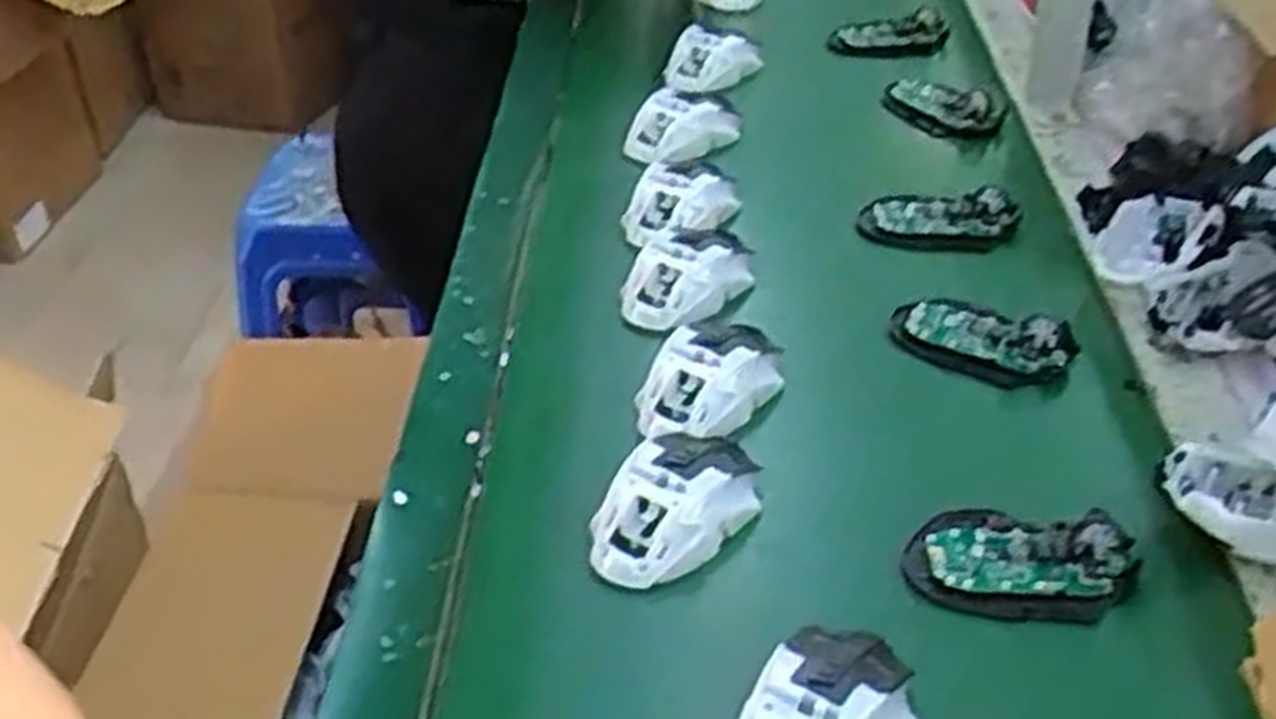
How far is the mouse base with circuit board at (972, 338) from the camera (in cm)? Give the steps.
Edge pixels: (889, 324), (1077, 355)
Actual size ≈ 12.3 cm
Size in the image = √((1077 - 889)² + (355 - 324)²) = 191 px
Focal length ≈ 1270 px
Depth = focal length · actual size / size in the image = 1270 · 12.3 / 191 = 81.8 cm
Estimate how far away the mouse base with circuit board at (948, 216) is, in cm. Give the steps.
Edge pixels: (857, 231), (1021, 214)
Actual size ≈ 12.3 cm
Size in the image = √((1021 - 857)² + (231 - 214)²) = 165 px
Depth = focal length · actual size / size in the image = 1270 · 12.3 / 165 = 94.7 cm
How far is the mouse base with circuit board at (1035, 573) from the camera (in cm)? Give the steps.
Edge pixels: (900, 565), (1141, 565)
Actual size ≈ 12.4 cm
Size in the image = 1141 - 900 = 241 px
Depth = focal length · actual size / size in the image = 1270 · 12.4 / 241 = 65.3 cm
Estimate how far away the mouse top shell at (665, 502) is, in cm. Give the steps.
Edge pixels: (595, 512), (760, 511)
Actual size ≈ 9.0 cm
Size in the image = √((760 - 595)² + (512 - 511)²) = 165 px
Depth = focal length · actual size / size in the image = 1270 · 9.0 / 165 = 69.3 cm
